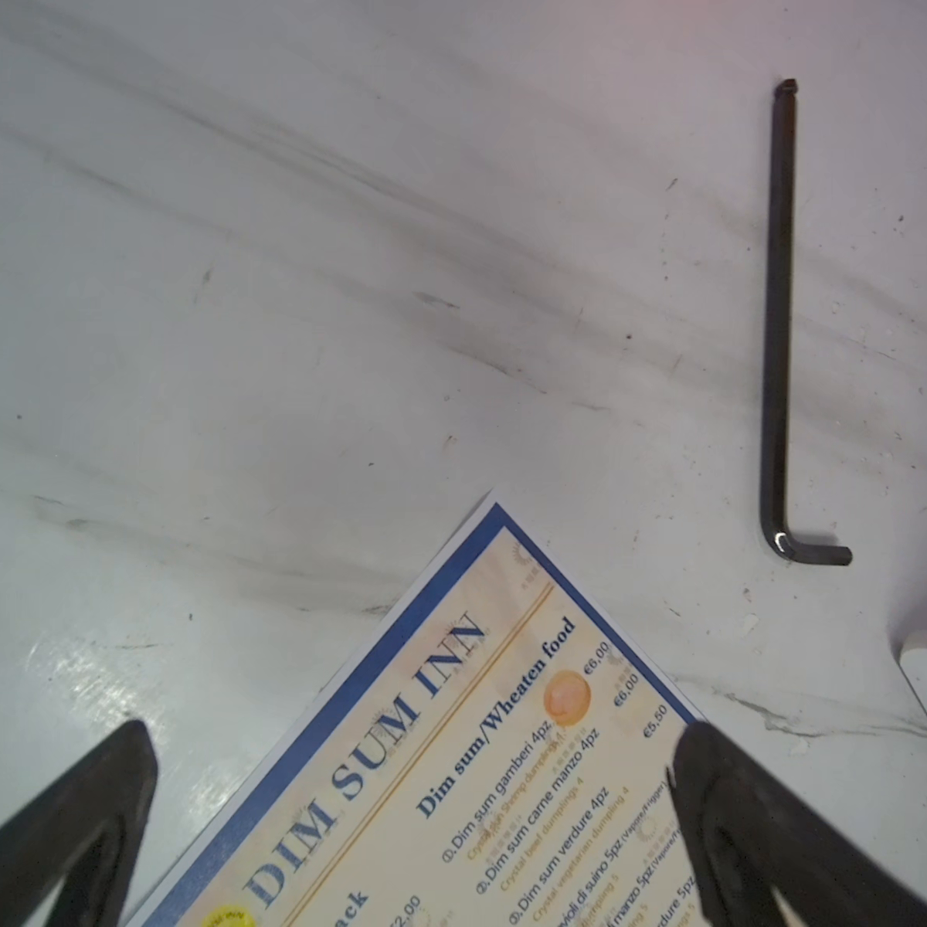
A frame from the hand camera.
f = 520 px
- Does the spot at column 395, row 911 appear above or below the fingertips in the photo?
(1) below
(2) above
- 1
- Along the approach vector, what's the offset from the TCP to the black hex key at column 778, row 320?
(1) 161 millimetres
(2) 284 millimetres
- 1
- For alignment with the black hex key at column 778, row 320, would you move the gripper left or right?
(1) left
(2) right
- 2
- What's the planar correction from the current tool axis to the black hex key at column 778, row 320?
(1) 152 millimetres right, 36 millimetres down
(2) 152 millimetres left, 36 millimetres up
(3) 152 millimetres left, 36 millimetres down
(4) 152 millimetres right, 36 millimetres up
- 4
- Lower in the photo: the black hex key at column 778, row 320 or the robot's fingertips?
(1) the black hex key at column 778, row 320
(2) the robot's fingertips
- 2
